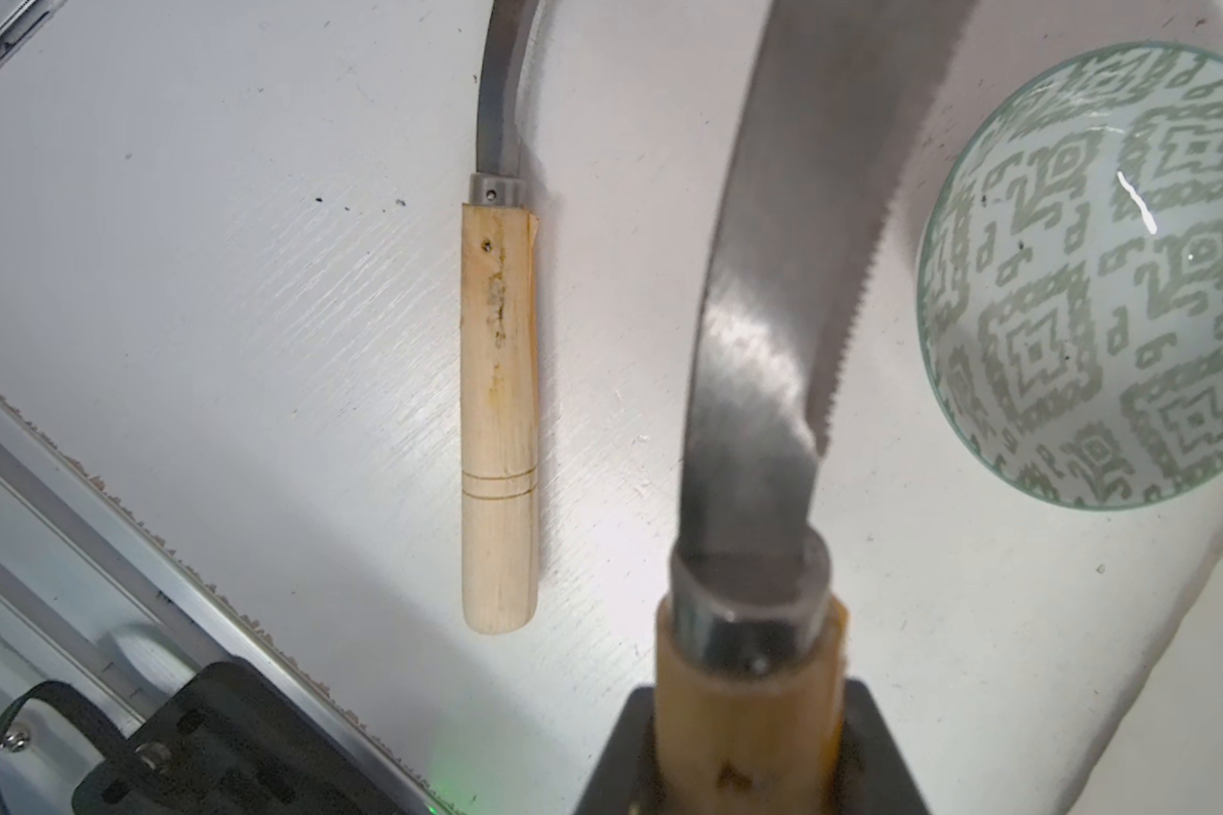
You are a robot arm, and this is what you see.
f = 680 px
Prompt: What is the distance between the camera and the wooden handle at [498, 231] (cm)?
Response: 21.1 centimeters

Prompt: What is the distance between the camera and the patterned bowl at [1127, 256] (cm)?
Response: 22.5 centimeters

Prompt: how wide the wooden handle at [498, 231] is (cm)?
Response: 2.3 centimeters

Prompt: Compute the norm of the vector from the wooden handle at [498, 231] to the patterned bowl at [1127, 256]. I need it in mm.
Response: 202 millimeters

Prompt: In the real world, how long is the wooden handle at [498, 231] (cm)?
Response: 12.9 centimeters

